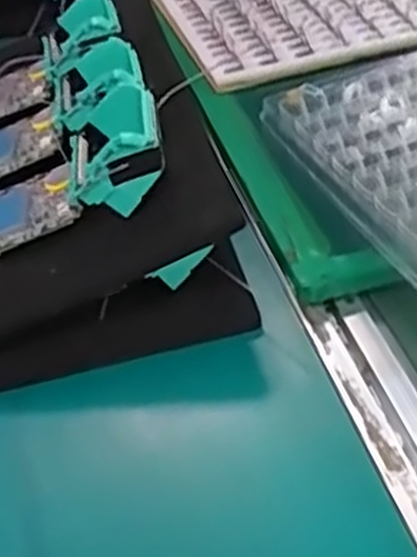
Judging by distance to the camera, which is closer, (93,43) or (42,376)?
(42,376)

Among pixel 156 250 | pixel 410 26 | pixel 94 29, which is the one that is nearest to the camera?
pixel 156 250

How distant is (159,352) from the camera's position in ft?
1.721

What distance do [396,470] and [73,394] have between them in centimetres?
19.3

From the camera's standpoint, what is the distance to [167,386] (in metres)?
0.512

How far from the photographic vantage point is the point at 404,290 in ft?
1.729

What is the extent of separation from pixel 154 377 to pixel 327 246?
5.51 inches

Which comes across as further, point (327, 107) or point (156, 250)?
point (327, 107)

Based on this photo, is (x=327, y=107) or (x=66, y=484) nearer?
(x=66, y=484)

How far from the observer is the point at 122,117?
1.811 ft

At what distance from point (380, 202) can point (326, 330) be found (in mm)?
104

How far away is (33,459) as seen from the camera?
51.1cm

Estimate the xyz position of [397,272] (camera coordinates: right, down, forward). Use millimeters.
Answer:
(115, -4, 528)

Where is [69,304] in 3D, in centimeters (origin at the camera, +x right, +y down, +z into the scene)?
(-8.3, 1.6, 50.6)

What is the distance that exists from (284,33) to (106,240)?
0.359 m

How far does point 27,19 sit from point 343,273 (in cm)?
58.5

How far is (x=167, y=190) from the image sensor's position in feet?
1.658

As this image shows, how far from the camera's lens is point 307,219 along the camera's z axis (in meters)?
0.580

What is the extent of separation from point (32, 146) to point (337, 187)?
0.216m

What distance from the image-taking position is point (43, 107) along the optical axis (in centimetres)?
63.0

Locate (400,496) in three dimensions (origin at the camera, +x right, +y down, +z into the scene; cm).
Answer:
(9.6, 10.9, 42.9)

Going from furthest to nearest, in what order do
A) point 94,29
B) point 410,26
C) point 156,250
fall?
point 410,26 → point 94,29 → point 156,250

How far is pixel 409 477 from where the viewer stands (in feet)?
1.425
